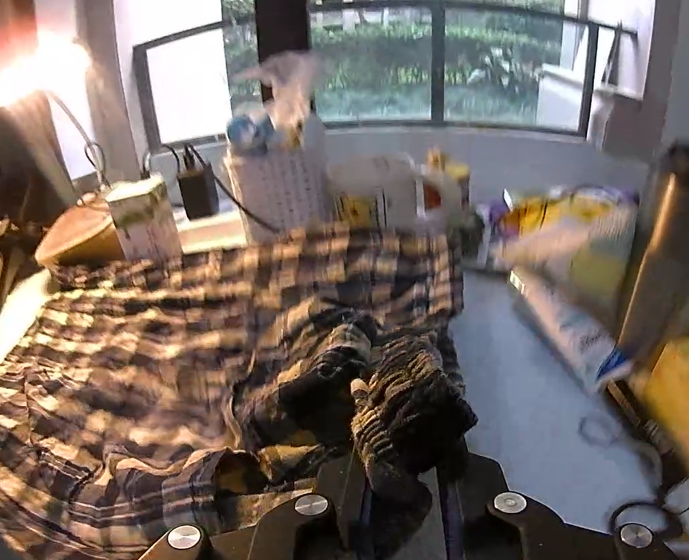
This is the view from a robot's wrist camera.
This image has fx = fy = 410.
### Does the spot at (533, 402) or the spot at (631, 180) sit farther from the camera?
spot at (631, 180)

### Tell me which of the spot at (373, 495) and the spot at (115, 327) is more distant from the lens.
spot at (115, 327)

### Which one is deeper in the image, the spot at (304, 511) or the spot at (309, 152)?
spot at (309, 152)

